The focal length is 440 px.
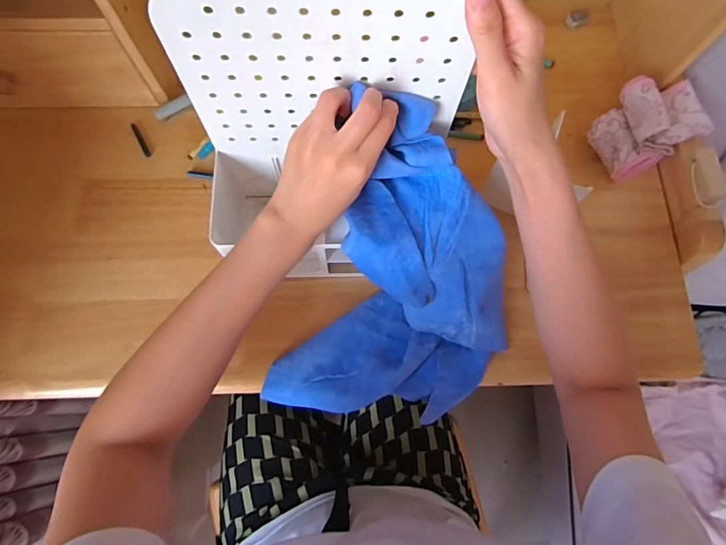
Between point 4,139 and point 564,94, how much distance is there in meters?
0.713

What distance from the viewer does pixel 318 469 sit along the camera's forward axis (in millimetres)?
664

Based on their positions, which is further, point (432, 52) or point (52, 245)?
point (52, 245)

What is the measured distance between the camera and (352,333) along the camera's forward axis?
47.1cm

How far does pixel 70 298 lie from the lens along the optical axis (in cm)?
48.2

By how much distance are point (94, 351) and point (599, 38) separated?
0.742 meters

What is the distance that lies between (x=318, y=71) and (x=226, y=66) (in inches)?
2.63

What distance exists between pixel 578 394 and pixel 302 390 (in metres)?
0.268

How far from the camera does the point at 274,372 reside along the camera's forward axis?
1.537 feet

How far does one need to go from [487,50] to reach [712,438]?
34.18 inches

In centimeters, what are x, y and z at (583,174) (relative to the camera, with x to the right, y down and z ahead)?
(26.8, -11.9, 53.4)

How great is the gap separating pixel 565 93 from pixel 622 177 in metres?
0.145

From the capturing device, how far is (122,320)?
48.3cm

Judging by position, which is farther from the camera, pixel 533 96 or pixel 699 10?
pixel 699 10

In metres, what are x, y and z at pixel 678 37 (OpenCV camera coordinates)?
(0.354, -0.264, 0.493)

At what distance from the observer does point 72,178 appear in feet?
1.741

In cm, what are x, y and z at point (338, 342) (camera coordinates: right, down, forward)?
(-2.7, 7.5, 46.6)

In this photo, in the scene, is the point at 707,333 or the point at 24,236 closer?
the point at 24,236

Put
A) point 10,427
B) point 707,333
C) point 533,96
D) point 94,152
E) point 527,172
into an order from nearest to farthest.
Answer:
point 533,96, point 527,172, point 94,152, point 10,427, point 707,333

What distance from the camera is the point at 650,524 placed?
28.3cm

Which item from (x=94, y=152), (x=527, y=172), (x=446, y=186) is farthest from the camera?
(x=94, y=152)

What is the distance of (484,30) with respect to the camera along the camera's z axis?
0.894 ft

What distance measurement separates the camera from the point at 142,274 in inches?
19.72
